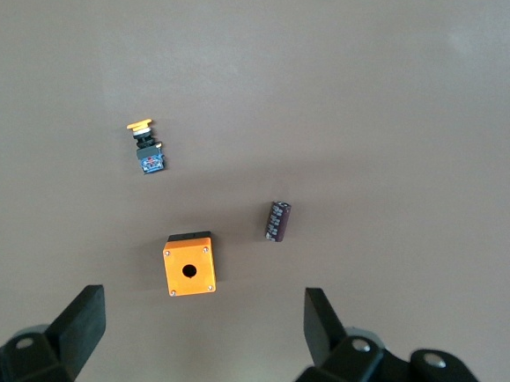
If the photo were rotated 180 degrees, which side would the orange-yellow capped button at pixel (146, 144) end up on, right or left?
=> right
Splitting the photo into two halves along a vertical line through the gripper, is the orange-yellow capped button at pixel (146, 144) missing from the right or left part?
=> right
